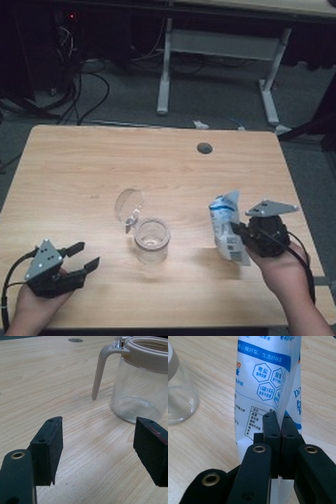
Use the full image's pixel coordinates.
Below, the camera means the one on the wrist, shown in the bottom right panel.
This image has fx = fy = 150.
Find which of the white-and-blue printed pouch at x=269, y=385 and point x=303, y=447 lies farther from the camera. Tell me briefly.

The white-and-blue printed pouch at x=269, y=385 is deeper.

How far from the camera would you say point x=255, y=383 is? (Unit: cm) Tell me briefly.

The depth is 13 centimeters.

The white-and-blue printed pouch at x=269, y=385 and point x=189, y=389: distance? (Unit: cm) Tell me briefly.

About 14 centimeters apart.

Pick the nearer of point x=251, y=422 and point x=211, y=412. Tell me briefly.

Point x=251, y=422, I think.

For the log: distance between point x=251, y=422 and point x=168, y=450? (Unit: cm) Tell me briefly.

I'd say 14 centimeters.

